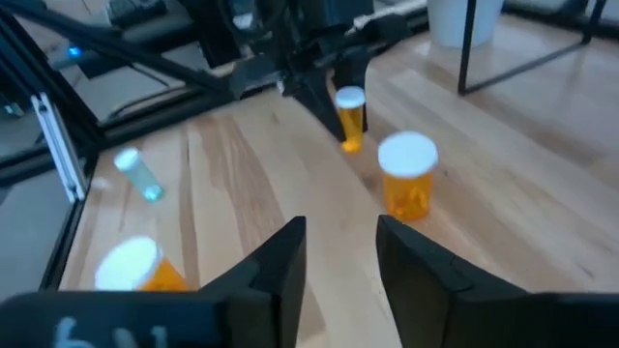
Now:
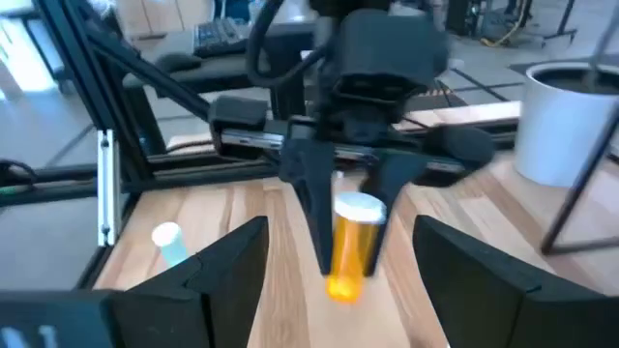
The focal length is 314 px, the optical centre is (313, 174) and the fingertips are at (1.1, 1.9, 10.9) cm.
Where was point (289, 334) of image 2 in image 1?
[260, 205]
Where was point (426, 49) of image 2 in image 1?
out of view
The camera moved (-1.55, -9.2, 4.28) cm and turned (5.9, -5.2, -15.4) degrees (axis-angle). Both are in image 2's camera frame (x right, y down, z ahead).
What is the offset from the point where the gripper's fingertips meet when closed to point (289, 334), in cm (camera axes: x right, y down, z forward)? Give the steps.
In image 1: (260, 205)
Lens distortion: small
Corrected for the turn = (260, 205) rotated by (-5.9, 5.2, 15.4) degrees = (277, 226)
Shift in y = 226 - 334 = -108 px
Pixels from centre = 226 - 174 = 52 px
Depth = (focal length * move down - pixels from centre * move ahead) / shift = (314 * (-9.2) - 52 * 4.28) / (-108) = (-2888.8 - 222.56) / (-108) = -3111.36 / (-108) = 28.8 cm
Right of the camera = (x - centre x) * depth / focal length = (289 - 313) * 28.8 / 314 = -2.2 cm
Down from the camera = (y - centre y) * depth / focal length = (334 - 174) * 28.8 / 314 = 14.7 cm
Offset = (right, down, depth) - fingertips = (-2.2, 14.7, 28.8) - (1.1, 1.9, 10.9) = (-3.3, 12.8, 17.9) cm
Between the fingers? no
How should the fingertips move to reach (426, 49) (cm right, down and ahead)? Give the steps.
In image 1: out of view, so can't triangulate
Depth by eye ~ 15.5 cm
Right of the camera = (x - centre x) * depth / focal length = (426 - 313) * 15.5 / 314 = 5.6 cm
Down from the camera = (y - centre y) * depth / focal length = (49 - 174) * 15.5 / 314 = -6.2 cm
Offset = (right, down, depth) - fingertips = (5.6, -6.2, 15.5) - (1.1, 1.9, 10.9) = (4.5, -8.1, 4.6) cm
Between the fingers? no
